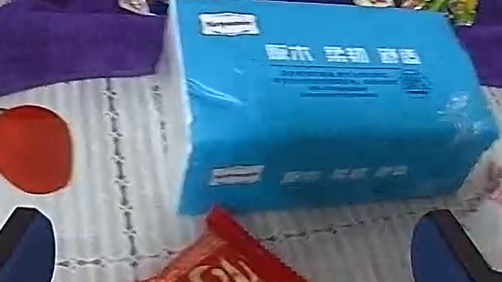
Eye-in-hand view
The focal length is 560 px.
Left/right direction to push the purple cloth at (62, 26) to the blue tissue pack at (305, 105): right.
The way the purple cloth at (62, 26) must go, vertically in the frame, to land at the blue tissue pack at (305, 105) is down.
